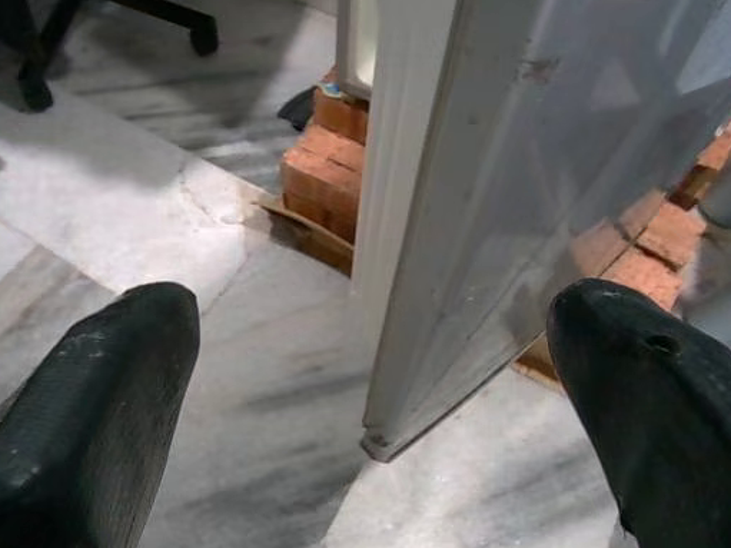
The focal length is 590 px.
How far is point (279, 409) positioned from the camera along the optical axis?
793 millimetres

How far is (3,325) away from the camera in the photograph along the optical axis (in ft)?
2.714

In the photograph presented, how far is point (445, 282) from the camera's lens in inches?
11.92

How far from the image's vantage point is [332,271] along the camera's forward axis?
913 mm

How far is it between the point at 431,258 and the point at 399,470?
537 mm

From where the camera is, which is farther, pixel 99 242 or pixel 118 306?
pixel 99 242

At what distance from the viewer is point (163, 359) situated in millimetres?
82

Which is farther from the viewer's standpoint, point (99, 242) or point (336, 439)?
point (99, 242)

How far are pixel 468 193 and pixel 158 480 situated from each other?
0.193m

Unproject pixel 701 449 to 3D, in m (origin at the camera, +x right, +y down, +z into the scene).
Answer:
(0.037, 0.020, 0.066)

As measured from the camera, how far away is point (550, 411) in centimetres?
82.0

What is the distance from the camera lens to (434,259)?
0.293 m

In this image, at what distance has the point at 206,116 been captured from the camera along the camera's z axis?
42.14 inches

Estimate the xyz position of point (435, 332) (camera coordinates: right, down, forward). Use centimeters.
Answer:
(4.1, 3.5, 34.8)

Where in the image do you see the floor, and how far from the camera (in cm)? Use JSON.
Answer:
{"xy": [241, 415], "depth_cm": 78.5}

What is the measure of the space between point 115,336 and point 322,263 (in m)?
0.848

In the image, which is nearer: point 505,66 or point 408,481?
point 505,66
